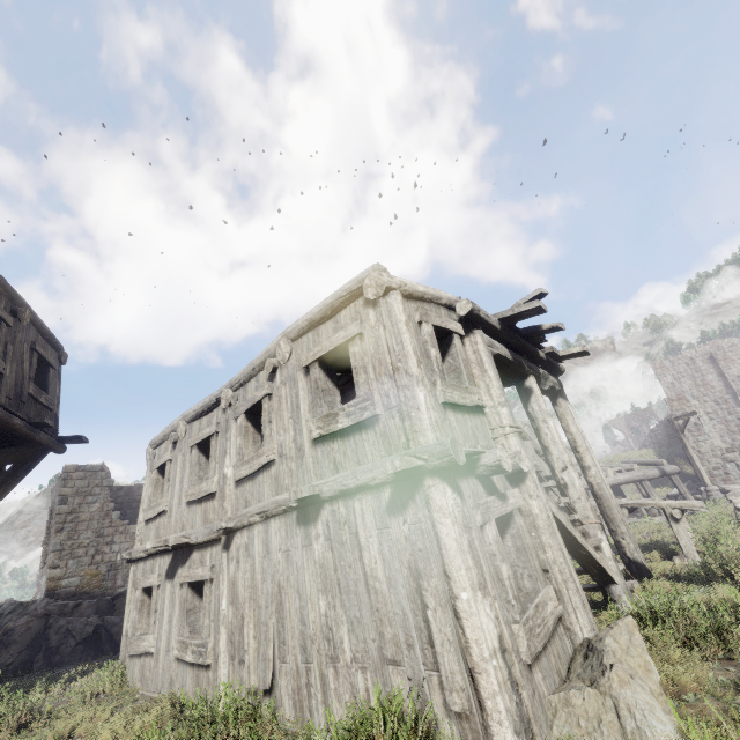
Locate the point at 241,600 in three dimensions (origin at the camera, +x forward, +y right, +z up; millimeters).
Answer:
(5832, -2032, -3636)

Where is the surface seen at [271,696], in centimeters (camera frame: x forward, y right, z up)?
(498, -133, -439)

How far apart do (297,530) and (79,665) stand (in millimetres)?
11135

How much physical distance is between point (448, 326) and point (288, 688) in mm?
5508

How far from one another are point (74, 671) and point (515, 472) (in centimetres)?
1252

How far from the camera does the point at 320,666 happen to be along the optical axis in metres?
4.54

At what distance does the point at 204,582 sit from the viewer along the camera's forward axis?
744cm

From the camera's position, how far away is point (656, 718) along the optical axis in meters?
3.07

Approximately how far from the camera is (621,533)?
825 centimetres

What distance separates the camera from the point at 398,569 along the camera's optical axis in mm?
4117

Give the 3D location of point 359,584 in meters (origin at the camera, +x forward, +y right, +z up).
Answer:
(4.44, -0.13, -2.57)

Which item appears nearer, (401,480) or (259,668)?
(401,480)

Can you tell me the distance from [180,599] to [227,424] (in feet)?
11.5

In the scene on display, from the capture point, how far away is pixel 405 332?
495 centimetres

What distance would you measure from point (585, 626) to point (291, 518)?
409 centimetres

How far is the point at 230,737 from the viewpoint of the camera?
4.21 meters

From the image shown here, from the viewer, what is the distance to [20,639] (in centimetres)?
1223

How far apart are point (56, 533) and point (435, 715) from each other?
2176 cm

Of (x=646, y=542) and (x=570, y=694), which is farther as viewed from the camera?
(x=646, y=542)

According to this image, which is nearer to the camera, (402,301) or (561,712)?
(561,712)

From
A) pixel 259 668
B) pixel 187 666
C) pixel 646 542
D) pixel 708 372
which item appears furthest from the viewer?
pixel 708 372

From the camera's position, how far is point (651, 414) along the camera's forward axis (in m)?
75.4

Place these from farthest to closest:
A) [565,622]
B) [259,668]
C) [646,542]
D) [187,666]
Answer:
[646,542]
[187,666]
[259,668]
[565,622]
